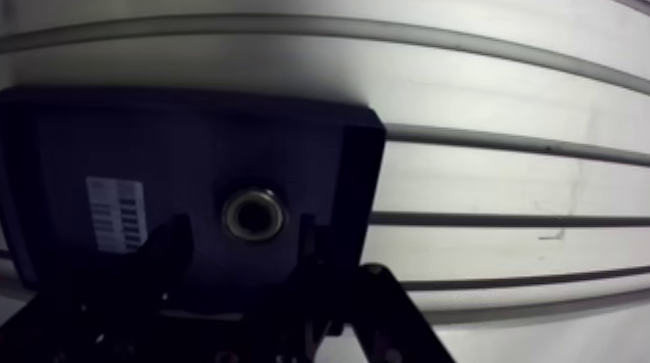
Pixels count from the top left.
Q: Has pixel (114, 251) got more than 100 millimetres of space between it and the camera?
A: Yes.
Q: Is pixel (449, 27) at a shallower depth than pixel (451, 344)?
A: Yes.
Q: Seen from the camera, which is farther off, pixel (213, 10) or pixel (604, 291)?
A: Pixel (604, 291).
Q: What depth does the camera see pixel (88, 82) at, in millimeters? A rough figure will do. Say it as you would aloud.
A: One hundred seventy-three millimetres.
Q: Please report the distance between the lens and pixel (613, 288). I need it in millimeters. A rough figure will do. Say it as you would aloud.
A: Two hundred sixty-three millimetres.
Q: Pixel (449, 27) from pixel (451, 344), distance, in millimeters? A rough figure will do. Say it as you would aloud.
A: Two hundred thirteen millimetres.
